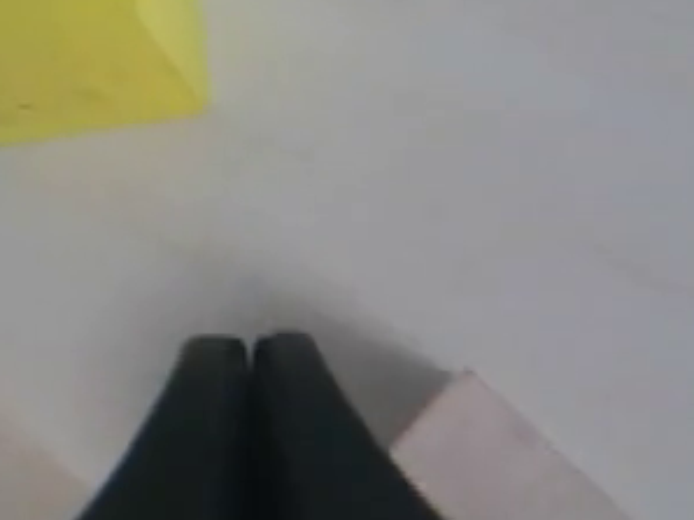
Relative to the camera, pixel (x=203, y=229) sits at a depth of 28.0 cm.
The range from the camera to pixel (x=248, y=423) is 10.1 cm.
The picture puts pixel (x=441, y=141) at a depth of 27.7 cm.
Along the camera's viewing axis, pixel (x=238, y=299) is 27.5 cm out.
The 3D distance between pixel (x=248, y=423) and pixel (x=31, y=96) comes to 17.9 cm.
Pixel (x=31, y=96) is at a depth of 25.9 cm.
